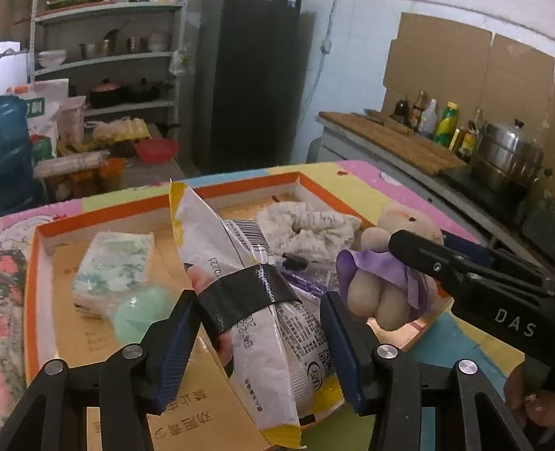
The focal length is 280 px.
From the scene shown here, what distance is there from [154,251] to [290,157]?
216.2 cm

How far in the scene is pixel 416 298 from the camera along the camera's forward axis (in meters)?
0.14

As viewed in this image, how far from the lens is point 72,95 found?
53.65 inches

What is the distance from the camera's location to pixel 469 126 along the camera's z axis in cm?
79.3

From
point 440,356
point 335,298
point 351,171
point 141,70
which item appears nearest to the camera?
point 335,298

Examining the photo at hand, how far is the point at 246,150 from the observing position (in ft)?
6.56

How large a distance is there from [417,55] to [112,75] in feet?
6.42

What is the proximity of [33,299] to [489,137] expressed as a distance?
3.490 feet

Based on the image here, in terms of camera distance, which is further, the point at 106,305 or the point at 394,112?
the point at 394,112

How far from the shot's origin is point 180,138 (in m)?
2.06

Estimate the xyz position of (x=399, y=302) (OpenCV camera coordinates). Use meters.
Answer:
(0.068, 0.043, 0.142)

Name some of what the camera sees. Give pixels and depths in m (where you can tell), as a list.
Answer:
- crumpled white cloth (305, 227)
- shallow orange-rimmed cardboard box (40, 272): 0.166 m
- mint-green ball (141, 313): 0.130 m

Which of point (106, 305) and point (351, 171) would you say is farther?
point (351, 171)

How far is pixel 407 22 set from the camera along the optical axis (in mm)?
1109

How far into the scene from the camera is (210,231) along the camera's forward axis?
0.379 feet

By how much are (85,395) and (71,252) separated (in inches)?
7.92

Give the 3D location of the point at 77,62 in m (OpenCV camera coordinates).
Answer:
(-1.224, -1.020, 1.196)

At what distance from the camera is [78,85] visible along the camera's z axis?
1.42 meters
